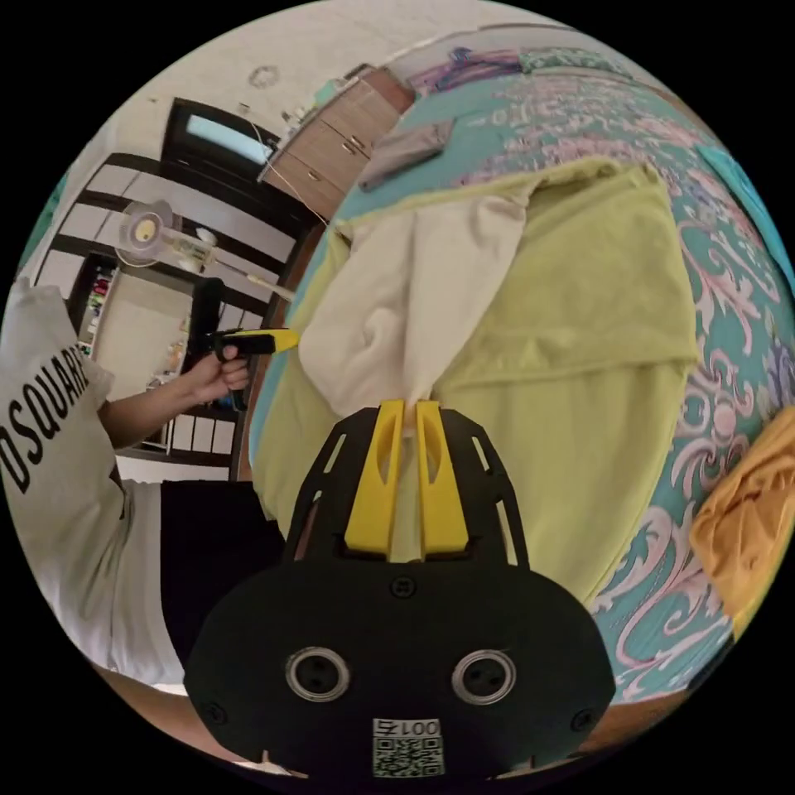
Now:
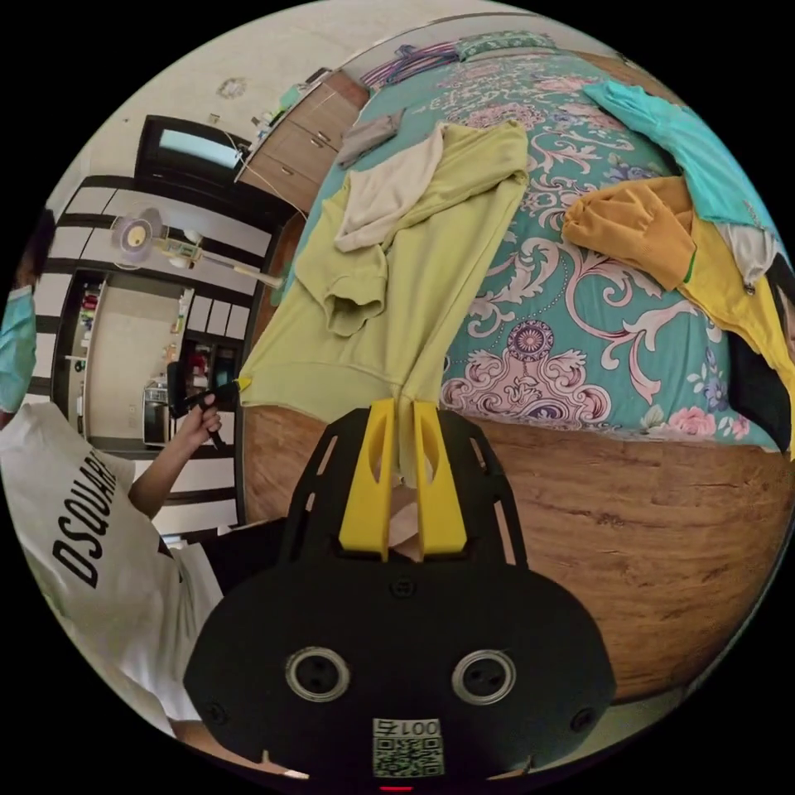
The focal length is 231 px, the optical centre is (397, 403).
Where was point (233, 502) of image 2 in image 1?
hidden
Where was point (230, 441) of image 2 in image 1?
[228, 451]
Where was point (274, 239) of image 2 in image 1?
[298, 246]
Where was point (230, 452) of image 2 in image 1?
[227, 461]
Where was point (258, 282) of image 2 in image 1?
[274, 294]
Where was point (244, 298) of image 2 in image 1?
[259, 305]
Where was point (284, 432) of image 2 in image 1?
hidden
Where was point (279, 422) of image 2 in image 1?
hidden
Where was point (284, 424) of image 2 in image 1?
hidden
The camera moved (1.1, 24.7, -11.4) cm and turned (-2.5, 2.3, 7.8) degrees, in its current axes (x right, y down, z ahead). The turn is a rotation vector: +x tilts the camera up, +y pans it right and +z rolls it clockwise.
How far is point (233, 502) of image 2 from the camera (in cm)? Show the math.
Same point in image 1: hidden, so can't triangulate
Depth by eye ≈ 213.1 cm
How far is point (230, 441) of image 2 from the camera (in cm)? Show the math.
Same point in image 1: (228, 451)
Lens distortion: too large to triangulate
Depth by eye ≈ 211.6 cm
